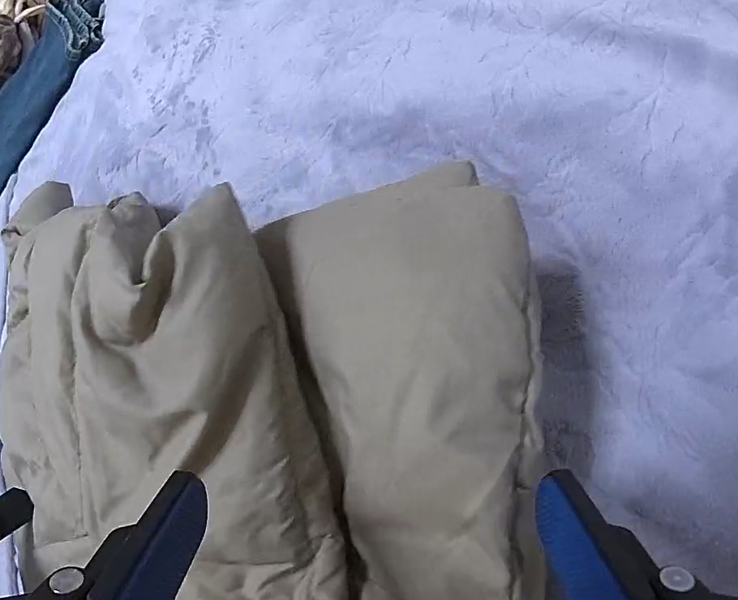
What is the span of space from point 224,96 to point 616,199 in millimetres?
292

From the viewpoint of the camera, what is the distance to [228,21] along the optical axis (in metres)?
0.379

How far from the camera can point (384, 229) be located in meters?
0.158

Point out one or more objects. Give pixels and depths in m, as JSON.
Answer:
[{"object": "bed", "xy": [708, 160], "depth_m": 0.165}]

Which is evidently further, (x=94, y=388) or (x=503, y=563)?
(x=94, y=388)

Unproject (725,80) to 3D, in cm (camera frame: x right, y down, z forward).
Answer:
(16.0, -10.4, 16.7)

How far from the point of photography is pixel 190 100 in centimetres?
36.7

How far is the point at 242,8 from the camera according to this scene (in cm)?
37.7

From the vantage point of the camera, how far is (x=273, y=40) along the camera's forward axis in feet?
1.108

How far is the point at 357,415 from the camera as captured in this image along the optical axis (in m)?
0.146

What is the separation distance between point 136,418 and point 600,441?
0.530 ft

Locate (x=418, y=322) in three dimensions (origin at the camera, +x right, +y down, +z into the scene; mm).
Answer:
(14, 6, 142)

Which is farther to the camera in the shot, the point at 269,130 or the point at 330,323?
the point at 269,130

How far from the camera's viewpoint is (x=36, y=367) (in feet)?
0.563

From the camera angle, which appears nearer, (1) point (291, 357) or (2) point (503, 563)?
(2) point (503, 563)

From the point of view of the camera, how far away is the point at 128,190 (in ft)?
1.338

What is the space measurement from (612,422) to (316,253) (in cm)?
12.3

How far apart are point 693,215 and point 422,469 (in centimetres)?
14.3
